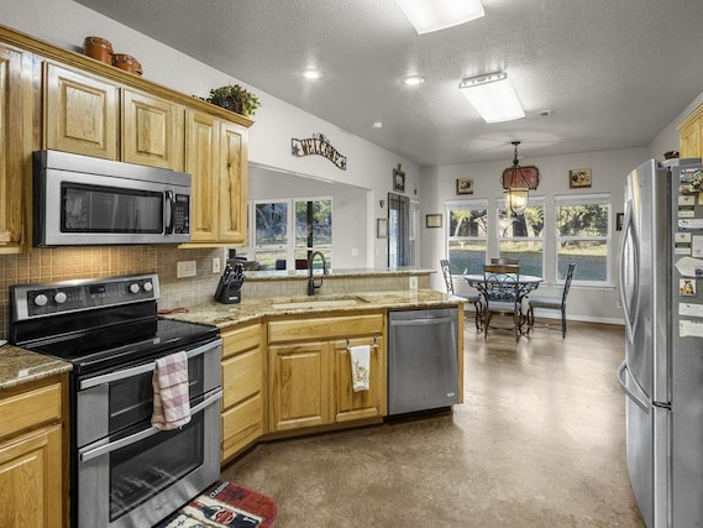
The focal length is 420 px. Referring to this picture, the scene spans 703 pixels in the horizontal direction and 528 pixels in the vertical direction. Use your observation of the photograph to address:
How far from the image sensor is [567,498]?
7.31ft

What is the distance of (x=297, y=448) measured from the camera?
272 cm

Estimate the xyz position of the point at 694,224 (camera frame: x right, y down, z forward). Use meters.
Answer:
(1.45, -0.17, 1.83)

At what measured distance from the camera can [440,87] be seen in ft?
12.3

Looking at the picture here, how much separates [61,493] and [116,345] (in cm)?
59

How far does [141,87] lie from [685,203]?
2667 mm

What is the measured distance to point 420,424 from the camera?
3105 millimetres

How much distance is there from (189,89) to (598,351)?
5203mm

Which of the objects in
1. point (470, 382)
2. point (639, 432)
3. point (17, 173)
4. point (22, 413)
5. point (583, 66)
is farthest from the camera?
point (470, 382)

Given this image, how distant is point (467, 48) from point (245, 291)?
2.44 m

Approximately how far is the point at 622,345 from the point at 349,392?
4.22m

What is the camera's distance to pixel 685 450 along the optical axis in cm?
182

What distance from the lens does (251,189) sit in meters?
7.66

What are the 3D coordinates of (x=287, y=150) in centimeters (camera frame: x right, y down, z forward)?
(-64, -113, 412)

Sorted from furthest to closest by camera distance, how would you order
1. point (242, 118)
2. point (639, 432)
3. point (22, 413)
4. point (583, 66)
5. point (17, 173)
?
point (583, 66) → point (242, 118) → point (639, 432) → point (17, 173) → point (22, 413)

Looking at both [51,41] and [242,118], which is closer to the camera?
[51,41]

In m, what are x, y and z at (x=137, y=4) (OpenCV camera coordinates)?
(-1.23, -1.49, 2.34)

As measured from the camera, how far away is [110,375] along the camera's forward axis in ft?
5.42

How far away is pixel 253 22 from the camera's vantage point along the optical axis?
259 cm

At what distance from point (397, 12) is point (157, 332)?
2.28 m

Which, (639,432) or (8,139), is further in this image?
(639,432)

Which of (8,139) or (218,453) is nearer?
(8,139)

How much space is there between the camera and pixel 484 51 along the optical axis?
304 cm
